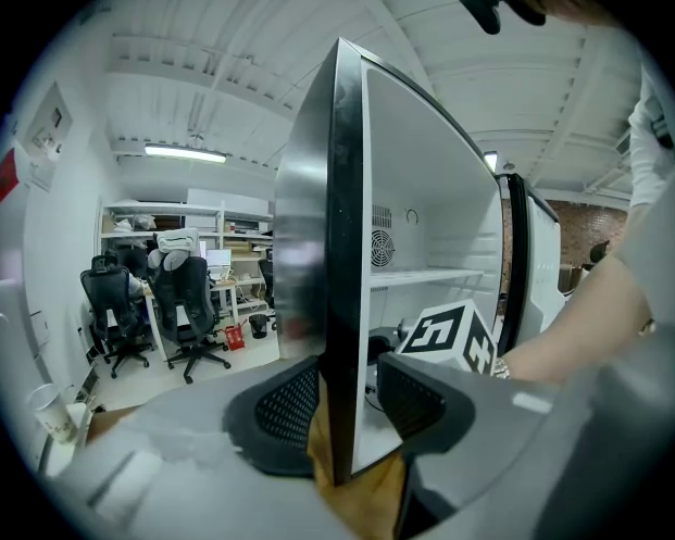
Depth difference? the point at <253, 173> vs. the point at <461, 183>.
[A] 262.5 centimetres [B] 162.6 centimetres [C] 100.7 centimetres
[A]
